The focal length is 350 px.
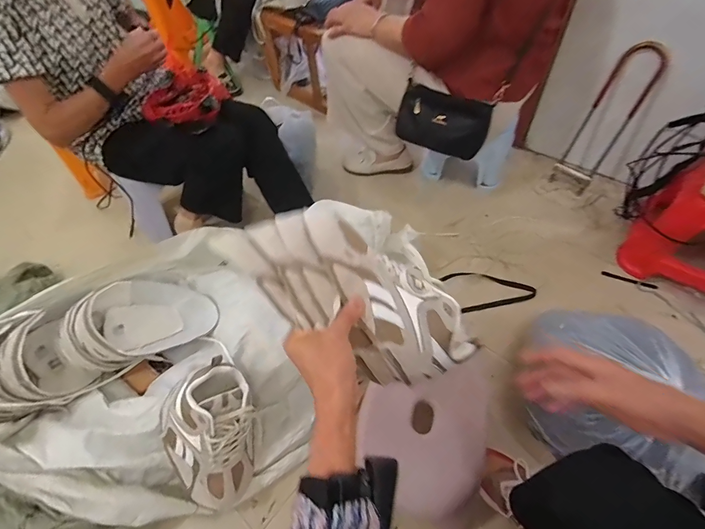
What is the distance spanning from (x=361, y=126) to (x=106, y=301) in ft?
2.75

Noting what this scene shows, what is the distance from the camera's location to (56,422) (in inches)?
23.99

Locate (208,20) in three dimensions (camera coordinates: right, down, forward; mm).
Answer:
(-658, -1118, 1576)

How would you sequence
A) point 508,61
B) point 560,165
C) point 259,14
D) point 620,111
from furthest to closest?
point 259,14 → point 560,165 → point 620,111 → point 508,61

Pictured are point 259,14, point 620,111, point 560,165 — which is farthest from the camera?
point 259,14

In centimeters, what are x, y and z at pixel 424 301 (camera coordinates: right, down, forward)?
(8.1, 4.1, 39.9)

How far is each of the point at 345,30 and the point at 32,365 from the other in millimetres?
1039

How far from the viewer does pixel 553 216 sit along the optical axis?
43.52 inches

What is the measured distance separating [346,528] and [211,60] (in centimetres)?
194.0

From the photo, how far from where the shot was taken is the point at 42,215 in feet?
5.73

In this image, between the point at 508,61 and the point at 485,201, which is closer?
the point at 508,61

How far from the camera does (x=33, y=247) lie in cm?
169.8

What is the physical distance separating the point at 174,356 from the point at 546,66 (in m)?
1.18

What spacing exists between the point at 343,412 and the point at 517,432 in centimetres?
56.3

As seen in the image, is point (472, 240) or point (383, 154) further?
point (383, 154)

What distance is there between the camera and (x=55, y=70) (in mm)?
759

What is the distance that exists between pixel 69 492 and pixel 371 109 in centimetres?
108.9

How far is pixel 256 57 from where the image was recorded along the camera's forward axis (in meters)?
1.64

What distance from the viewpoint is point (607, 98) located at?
1015mm

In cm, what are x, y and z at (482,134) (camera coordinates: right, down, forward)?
(33.8, -34.0, 91.5)

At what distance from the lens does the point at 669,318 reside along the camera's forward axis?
879 millimetres

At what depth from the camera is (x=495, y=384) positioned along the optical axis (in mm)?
752
